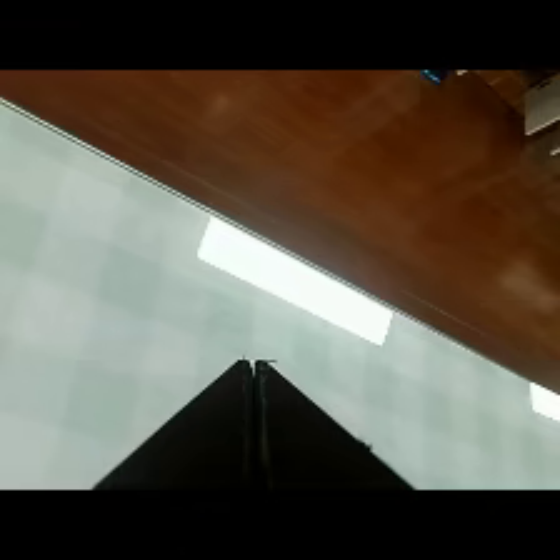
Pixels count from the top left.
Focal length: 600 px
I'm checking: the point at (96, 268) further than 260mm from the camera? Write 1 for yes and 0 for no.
1

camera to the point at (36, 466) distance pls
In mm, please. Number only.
318

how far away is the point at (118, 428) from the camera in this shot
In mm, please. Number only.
353

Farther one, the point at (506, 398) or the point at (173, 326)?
point at (506, 398)

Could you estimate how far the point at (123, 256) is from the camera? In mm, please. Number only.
391

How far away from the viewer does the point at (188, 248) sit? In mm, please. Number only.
426

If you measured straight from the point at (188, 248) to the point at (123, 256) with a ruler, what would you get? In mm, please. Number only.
52

